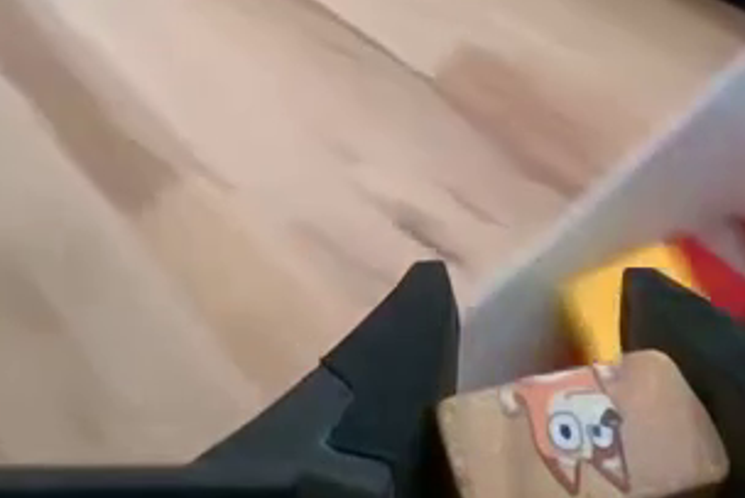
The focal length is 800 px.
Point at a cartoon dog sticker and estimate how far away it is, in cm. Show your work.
Position in the image: (572, 413)
Opposite edges: (555, 375), (578, 490)
Apparent span = √((578 − 555)² + (490 − 375)²) = 117 px
True span ≈ 1.1 cm
Distance = focal length × true span ÷ apparent span = 800 × 1.1 ÷ 117 = 7.5 cm
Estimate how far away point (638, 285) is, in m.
0.101
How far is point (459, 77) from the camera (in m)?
0.328
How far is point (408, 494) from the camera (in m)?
0.075
